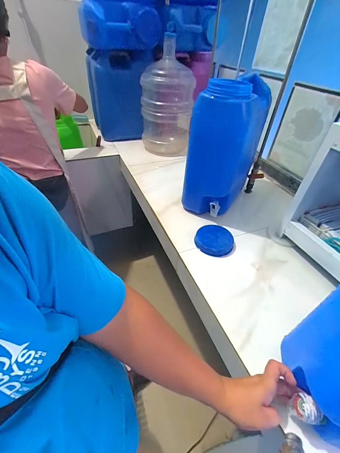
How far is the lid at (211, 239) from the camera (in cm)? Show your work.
Endpoints: (194, 240), (234, 240)
True size ~ 12.8 cm
Size in the image = 234 - 194 = 40 px
Focal length ~ 220 px
Distance from the camera = focal length * true size / size in the image = 220 * 12.8 / 40 = 70.4 cm
